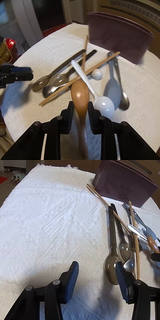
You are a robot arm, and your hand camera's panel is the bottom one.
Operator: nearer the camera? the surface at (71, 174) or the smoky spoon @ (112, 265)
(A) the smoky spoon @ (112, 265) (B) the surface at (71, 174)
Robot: A
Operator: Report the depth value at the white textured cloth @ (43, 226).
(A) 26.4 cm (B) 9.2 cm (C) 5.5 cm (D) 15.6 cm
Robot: D
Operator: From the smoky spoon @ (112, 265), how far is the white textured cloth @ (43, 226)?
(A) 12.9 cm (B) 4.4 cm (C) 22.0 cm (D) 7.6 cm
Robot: A
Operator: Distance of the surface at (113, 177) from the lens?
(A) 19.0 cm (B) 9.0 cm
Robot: A
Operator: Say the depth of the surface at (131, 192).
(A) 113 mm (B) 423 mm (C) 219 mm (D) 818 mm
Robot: C
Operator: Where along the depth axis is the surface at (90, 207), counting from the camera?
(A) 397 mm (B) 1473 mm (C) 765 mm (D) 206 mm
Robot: D
